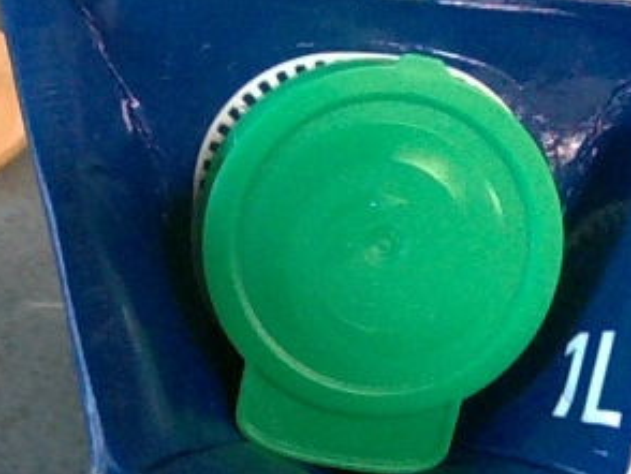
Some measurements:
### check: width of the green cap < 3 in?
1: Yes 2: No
1

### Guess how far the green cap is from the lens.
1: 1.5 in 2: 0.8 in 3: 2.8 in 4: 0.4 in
3

